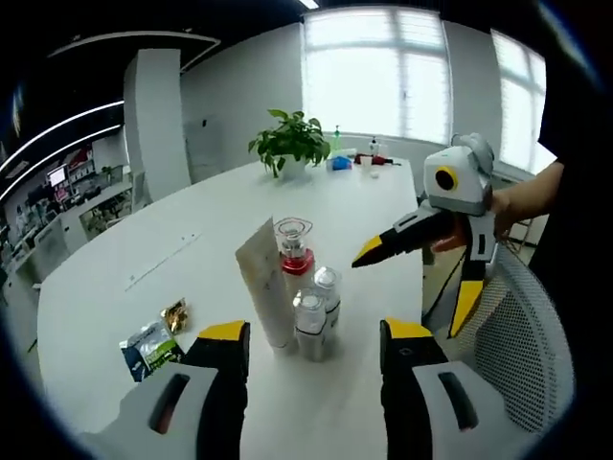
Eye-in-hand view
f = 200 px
How far back from the point at column 410, row 224 is the point at column 234, row 163 along the optical axis? (in cm) Return JSON.
=> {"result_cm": 274.0}
distance camera the point at column 286, row 157
(in cm) Return JSON.
=> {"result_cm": 90.7}
Estimate the distance from the camera to the point at column 270, row 139. (in cm) Return JSON.
=> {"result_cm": 87.7}
